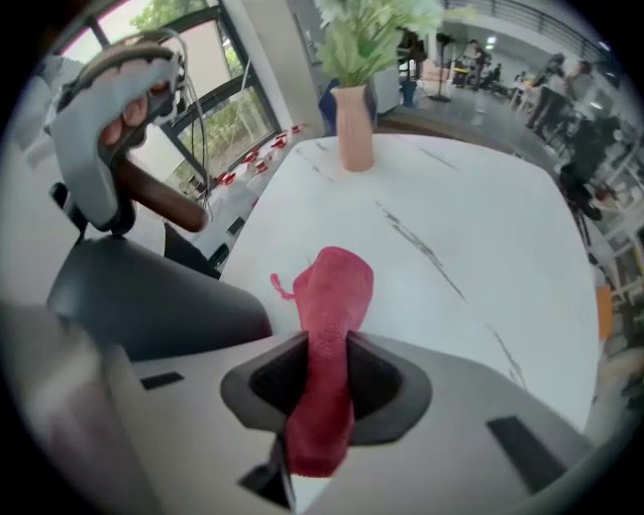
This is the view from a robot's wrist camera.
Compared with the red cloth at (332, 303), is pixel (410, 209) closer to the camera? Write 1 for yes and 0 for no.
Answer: 0
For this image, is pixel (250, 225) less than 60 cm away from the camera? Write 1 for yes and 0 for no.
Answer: 1
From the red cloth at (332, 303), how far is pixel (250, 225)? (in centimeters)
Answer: 22.7
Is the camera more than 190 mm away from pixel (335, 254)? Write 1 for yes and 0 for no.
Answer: 0
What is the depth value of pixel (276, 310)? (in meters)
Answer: 0.181
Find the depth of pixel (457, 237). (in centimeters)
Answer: 15.4
